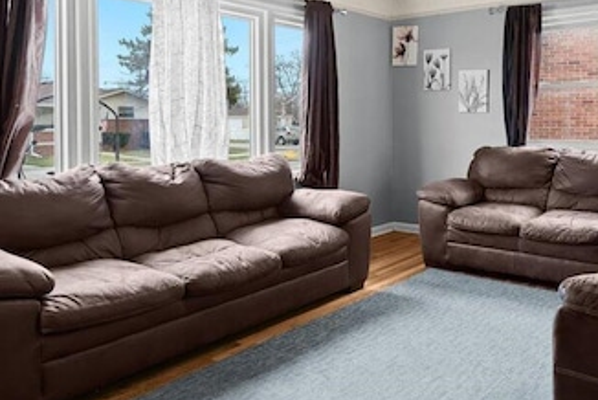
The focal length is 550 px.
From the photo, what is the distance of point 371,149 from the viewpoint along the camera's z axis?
5.77m

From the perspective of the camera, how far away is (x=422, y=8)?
545cm

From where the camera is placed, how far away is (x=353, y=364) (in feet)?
9.59

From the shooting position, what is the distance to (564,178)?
4275 millimetres

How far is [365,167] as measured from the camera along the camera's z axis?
5.73 m

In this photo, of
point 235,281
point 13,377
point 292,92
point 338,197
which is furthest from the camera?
point 292,92

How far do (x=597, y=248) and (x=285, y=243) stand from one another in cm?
213

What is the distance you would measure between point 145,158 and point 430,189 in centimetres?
220

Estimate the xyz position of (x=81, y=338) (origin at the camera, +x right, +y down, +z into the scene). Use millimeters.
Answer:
(-898, 572, 2721)

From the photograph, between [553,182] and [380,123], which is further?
[380,123]

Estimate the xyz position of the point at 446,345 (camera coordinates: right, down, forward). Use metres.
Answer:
(0.82, 0.79, 3.03)

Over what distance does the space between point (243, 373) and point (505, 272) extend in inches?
84.5

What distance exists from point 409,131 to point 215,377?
3.66 m

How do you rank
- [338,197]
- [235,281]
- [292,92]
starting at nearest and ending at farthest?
[235,281] < [338,197] < [292,92]

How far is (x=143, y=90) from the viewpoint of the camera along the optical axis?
418 centimetres

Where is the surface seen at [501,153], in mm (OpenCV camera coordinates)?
(1823, -410, 4705)

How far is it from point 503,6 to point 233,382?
4.00 metres

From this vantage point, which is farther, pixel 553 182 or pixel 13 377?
pixel 553 182

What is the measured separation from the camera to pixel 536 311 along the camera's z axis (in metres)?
3.42

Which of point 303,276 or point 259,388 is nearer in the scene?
point 259,388

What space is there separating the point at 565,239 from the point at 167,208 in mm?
2671

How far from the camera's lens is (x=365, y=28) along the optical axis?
553cm

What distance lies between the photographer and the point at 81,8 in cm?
375
